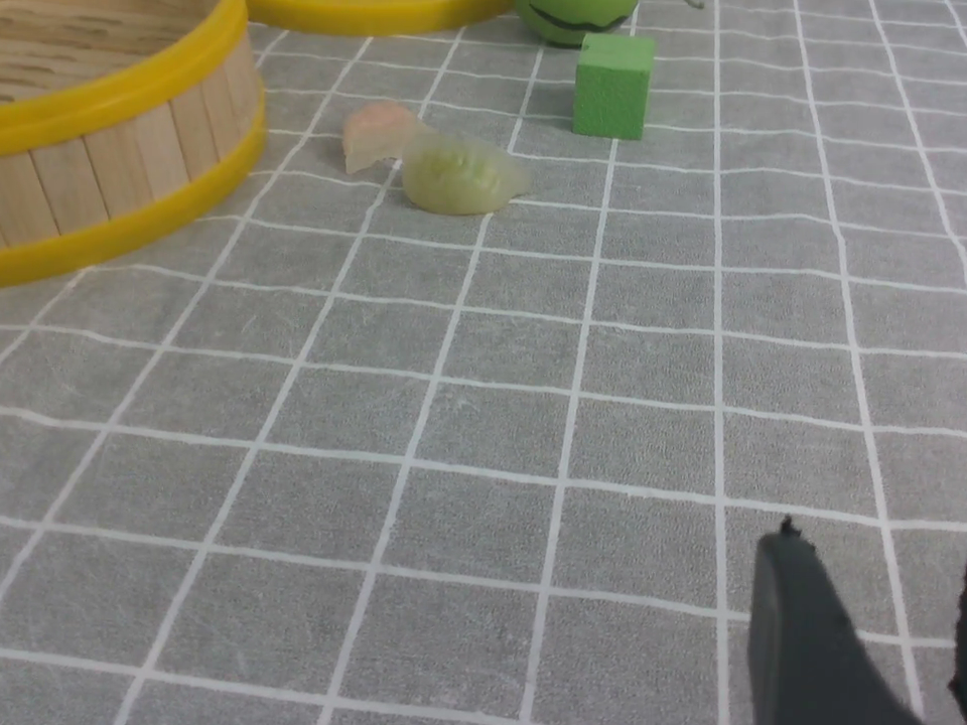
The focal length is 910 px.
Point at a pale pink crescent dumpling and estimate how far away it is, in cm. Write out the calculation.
Position in the image: (383, 124)
Edge pixels: (342, 144), (417, 119)
Span in the image = sqrt((417 - 342)^2 + (144 - 119)^2) = 79 px
Real span: about 4.0 cm
Distance from the camera = focal length * real span / span in the image = 910 * 4.0 / 79 = 46.1 cm
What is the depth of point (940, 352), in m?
0.329
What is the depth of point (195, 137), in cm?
36.9
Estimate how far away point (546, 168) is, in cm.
41.9
